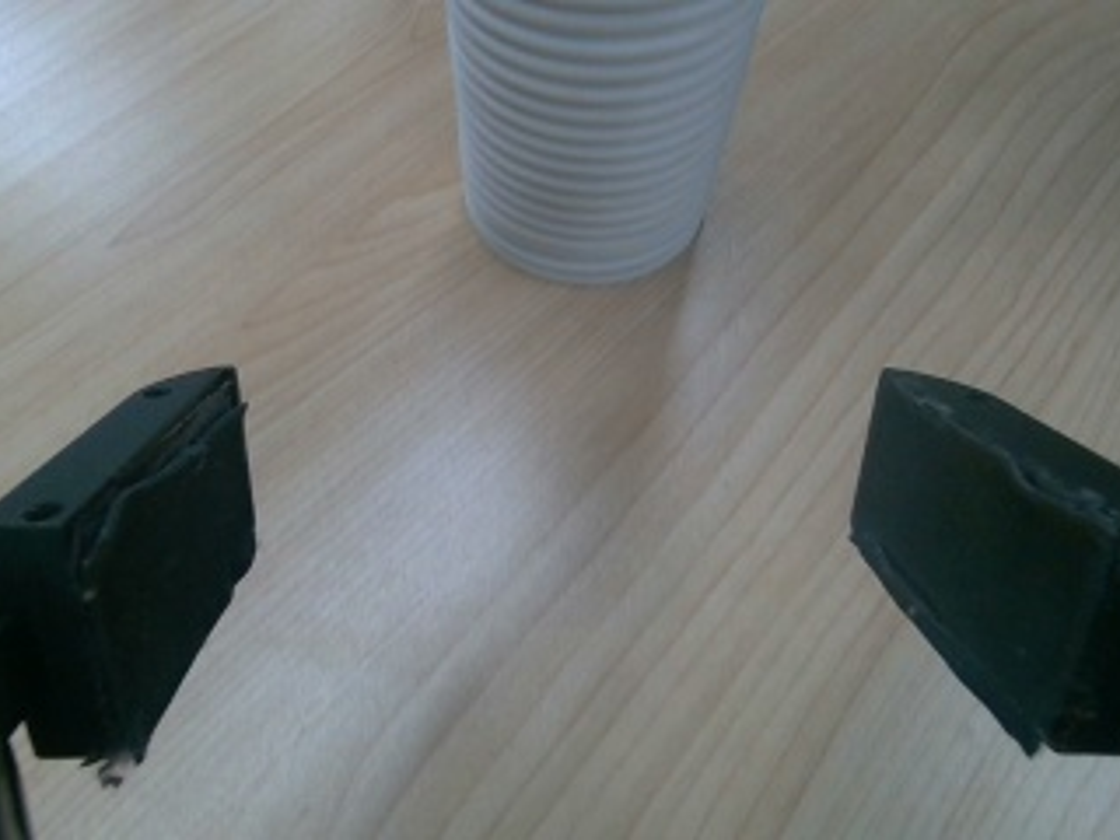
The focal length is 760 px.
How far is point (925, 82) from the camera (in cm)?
25.0
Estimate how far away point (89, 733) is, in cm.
7.0
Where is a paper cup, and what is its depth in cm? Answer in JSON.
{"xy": [596, 78], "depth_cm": 15.6}
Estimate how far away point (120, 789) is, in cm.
16.0
